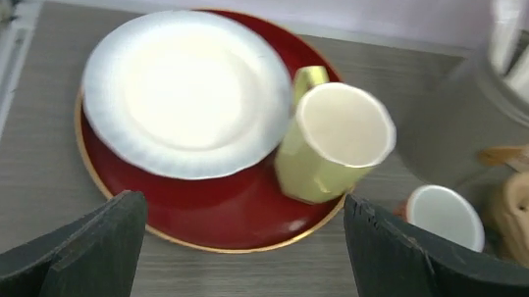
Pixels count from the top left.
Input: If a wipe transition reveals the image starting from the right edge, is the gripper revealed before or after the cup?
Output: After
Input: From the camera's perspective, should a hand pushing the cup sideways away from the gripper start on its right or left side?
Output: Left
